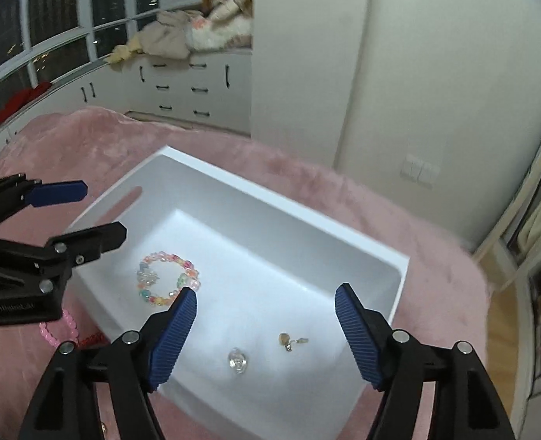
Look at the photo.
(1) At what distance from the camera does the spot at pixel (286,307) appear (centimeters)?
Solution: 25.0cm
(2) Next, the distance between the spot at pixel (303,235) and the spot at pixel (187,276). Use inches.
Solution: 5.7in
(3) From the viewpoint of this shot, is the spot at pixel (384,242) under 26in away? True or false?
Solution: true
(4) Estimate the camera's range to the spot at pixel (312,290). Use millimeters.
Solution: 261mm
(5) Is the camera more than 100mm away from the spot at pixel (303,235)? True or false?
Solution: true
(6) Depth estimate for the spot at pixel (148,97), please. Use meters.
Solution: 1.503m
